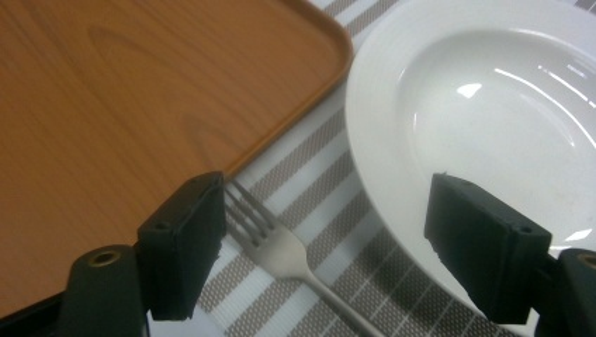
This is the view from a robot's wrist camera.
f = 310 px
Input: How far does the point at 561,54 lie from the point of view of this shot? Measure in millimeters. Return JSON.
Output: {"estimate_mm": 200}
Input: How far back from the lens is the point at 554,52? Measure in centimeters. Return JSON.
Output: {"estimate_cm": 20.1}
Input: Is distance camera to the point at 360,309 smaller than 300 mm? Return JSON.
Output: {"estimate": true}
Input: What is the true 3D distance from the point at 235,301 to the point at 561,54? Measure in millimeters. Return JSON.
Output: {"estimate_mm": 253}
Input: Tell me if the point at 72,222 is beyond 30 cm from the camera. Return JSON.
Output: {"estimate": false}
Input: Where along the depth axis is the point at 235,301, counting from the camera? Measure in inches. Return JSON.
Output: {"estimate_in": 6.0}
